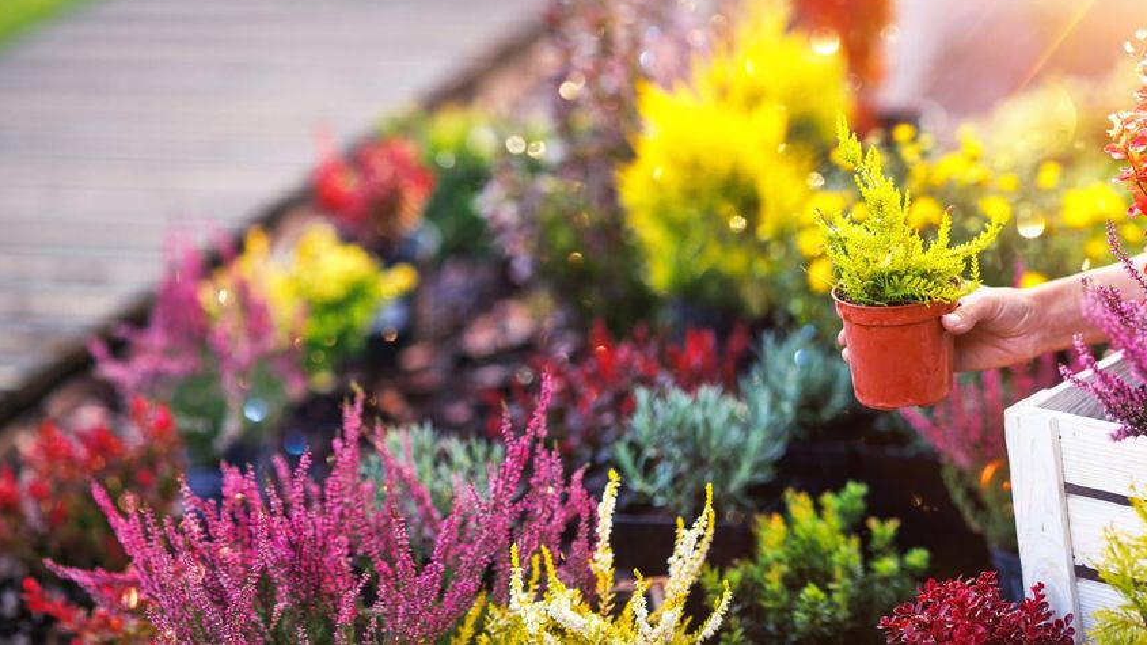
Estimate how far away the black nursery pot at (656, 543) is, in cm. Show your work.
Opposite edges: (612, 544), (751, 548)
Actual size ≈ 27.6 cm
Size in the image = √((751 − 612)² + (548 − 544)²) = 139 px
Focal length ≈ 1420 px
Depth = focal length × actual size ÷ size in the image = 1420 × 27.6 ÷ 139 = 282.0 cm
